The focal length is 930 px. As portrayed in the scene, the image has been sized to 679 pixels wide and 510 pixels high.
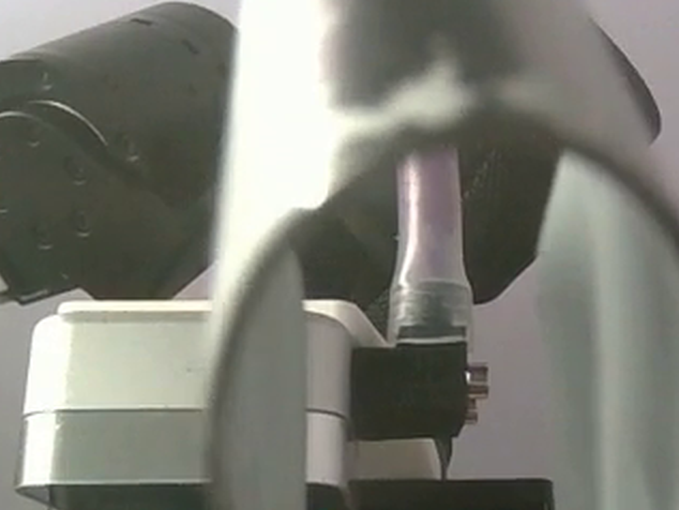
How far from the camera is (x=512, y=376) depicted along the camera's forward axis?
69.0 centimetres

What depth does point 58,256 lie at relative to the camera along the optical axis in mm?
247

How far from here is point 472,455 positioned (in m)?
0.716

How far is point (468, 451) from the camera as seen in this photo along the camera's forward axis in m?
0.716

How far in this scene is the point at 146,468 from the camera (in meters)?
0.119

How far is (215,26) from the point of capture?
10.80 inches

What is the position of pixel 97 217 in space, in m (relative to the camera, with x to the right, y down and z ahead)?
(-0.059, -0.009, 0.240)

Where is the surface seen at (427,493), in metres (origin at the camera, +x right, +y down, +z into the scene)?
(0.017, 0.045, 0.171)

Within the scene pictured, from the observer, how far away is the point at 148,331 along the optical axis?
12.5 centimetres

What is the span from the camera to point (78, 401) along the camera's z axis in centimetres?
12.3

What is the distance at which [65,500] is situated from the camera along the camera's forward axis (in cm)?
12.3

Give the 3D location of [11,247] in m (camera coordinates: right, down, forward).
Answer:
(-0.083, -0.001, 0.252)

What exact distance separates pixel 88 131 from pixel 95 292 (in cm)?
4.3

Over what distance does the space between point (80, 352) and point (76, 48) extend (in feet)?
0.459

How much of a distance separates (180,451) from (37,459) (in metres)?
0.018
